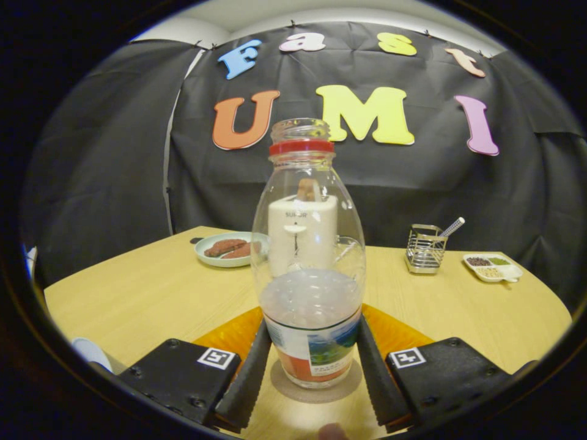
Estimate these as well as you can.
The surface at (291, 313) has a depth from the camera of 9.0 centimetres.
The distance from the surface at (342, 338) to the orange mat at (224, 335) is 6.9 centimetres.
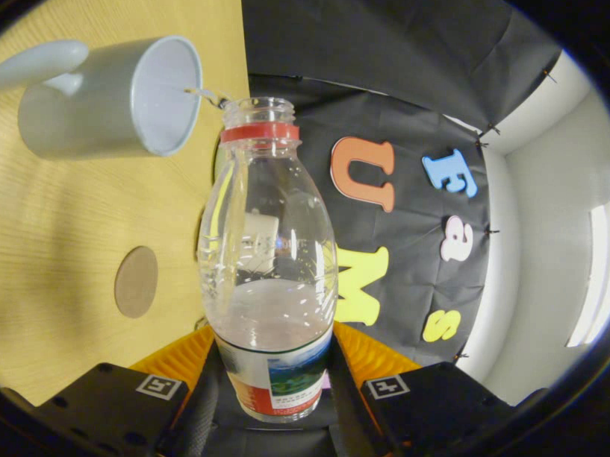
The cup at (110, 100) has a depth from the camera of 6.6 centimetres.
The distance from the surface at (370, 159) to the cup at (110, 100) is 99.8 centimetres.
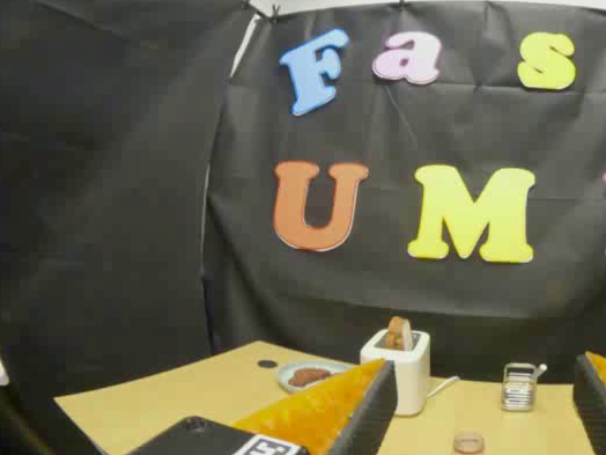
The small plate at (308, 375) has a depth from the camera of 89.8 centimetres.
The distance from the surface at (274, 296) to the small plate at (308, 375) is 38.3 centimetres.
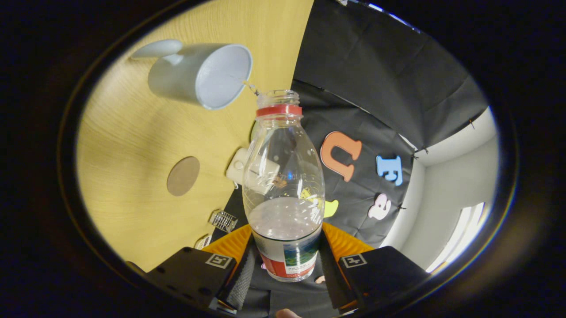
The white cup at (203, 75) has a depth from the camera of 7.8 centimetres.
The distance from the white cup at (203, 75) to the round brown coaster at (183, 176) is 27.0 centimetres.
